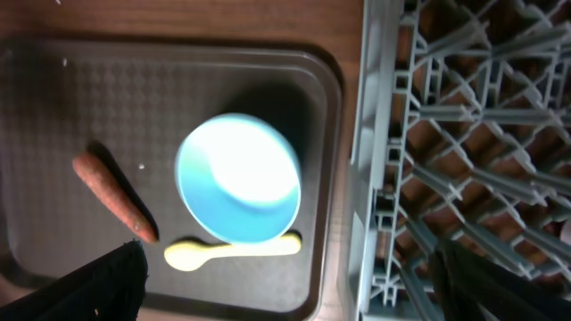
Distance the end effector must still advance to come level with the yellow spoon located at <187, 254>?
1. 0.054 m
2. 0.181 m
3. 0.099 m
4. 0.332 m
2
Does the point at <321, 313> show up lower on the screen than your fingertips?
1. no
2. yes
2
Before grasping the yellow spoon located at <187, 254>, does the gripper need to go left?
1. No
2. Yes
2
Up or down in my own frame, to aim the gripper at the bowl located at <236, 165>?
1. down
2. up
1
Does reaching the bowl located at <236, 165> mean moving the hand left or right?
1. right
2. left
2
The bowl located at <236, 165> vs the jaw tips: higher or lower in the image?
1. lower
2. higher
2
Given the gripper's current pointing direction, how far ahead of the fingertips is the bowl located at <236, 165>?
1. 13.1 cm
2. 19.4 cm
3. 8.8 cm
2
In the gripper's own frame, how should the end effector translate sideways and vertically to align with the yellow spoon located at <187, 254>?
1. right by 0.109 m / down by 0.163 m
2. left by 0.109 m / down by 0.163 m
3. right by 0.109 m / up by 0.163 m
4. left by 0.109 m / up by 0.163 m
2
